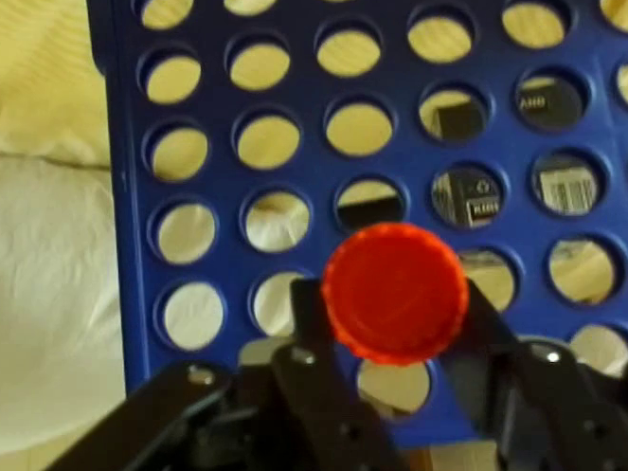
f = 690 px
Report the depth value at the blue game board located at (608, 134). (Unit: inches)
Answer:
~9.8 inches
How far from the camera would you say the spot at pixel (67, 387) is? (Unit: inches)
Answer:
~22.3 inches
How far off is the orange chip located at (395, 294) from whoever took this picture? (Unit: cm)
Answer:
~15.3 centimetres
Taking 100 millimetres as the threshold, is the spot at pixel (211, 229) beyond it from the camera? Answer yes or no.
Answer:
yes
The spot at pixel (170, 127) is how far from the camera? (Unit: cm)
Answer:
~26.0 centimetres
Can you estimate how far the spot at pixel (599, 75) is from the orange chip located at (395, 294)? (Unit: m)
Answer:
~0.146 metres
